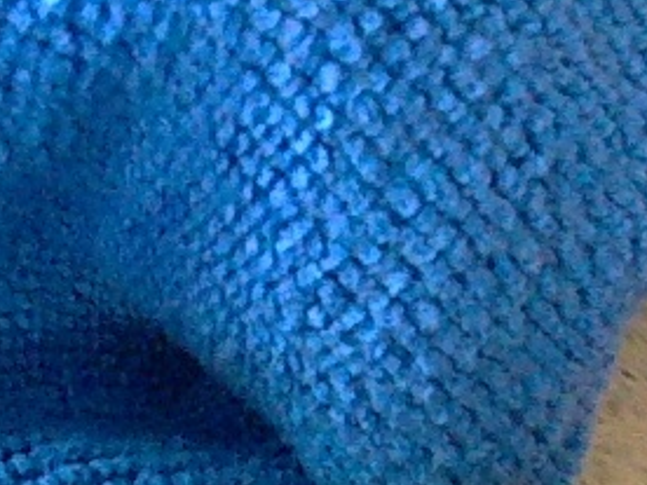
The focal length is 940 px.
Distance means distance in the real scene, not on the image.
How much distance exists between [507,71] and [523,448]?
0.029m

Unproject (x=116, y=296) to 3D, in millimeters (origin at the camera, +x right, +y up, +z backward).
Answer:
(-17, -4, -76)

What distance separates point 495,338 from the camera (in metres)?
0.069

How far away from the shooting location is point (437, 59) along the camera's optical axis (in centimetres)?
6.4

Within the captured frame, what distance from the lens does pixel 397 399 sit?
2.74 inches

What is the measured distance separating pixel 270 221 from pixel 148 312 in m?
0.016

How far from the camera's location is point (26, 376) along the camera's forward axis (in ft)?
0.257

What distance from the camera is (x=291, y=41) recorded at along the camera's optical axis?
6.1 cm

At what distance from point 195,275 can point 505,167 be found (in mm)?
24

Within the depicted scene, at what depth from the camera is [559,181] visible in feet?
0.220

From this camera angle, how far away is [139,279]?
7.4cm

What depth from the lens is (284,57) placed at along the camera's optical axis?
0.061 m

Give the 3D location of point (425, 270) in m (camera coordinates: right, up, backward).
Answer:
(0.007, -0.002, -0.065)

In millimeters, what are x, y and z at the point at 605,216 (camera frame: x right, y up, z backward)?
(21, 2, -70)

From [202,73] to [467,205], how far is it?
2.0 cm

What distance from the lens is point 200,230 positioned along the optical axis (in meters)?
0.069
